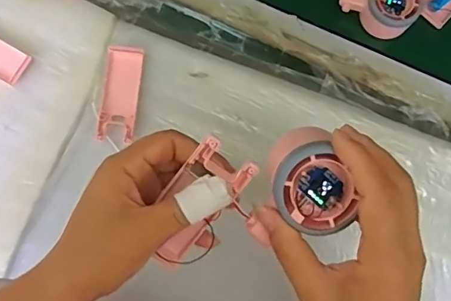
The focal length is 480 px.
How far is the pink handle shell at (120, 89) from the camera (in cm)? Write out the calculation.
Edges: (138, 48), (124, 143)
Real size ~ 10.5 cm
Size in pixels = sqrt((138 - 124)**2 + (143 - 48)**2) = 96 px
Distance = focal length * real size / size in pixels = 480 * 10.5 / 96 = 52.5 cm
